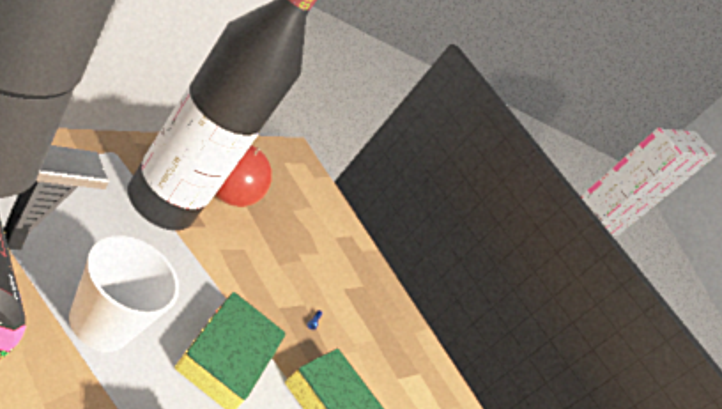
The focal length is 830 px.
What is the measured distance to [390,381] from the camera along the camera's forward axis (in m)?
0.971

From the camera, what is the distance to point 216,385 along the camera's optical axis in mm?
776

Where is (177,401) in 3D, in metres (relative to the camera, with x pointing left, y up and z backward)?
(0.173, -0.186, -0.762)

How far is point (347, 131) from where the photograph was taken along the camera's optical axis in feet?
9.803

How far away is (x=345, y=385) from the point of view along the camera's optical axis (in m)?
0.869

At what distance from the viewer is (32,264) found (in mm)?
764

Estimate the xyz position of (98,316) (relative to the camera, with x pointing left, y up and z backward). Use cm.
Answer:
(23.2, -9.8, -70.6)

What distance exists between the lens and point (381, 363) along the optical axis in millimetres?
983

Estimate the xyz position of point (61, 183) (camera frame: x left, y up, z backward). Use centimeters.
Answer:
(13.9, 1.0, -37.0)

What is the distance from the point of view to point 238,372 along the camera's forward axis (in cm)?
78.9

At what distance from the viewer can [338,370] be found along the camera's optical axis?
0.877m

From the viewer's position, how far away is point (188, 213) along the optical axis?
90.4 cm
